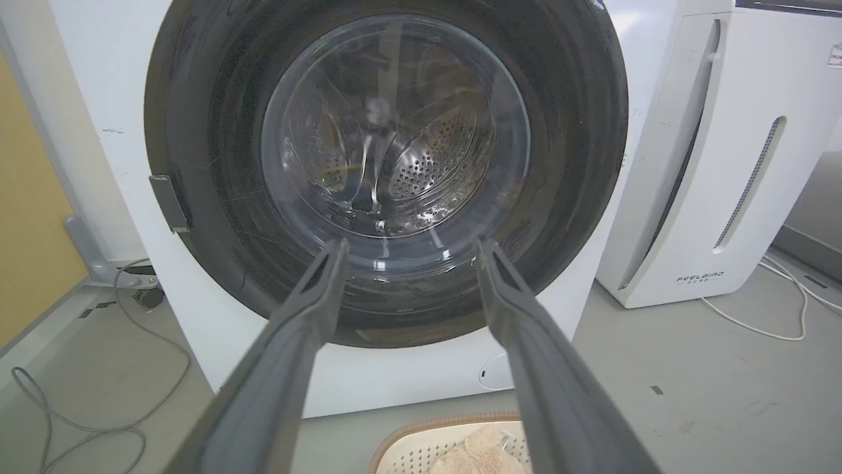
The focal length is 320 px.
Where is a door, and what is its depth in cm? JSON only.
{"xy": [579, 131], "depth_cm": 34.8}
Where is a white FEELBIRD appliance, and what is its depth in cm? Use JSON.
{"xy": [710, 197], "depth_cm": 65.9}
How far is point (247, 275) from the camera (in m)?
0.377
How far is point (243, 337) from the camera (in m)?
0.458
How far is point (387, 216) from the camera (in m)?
0.448
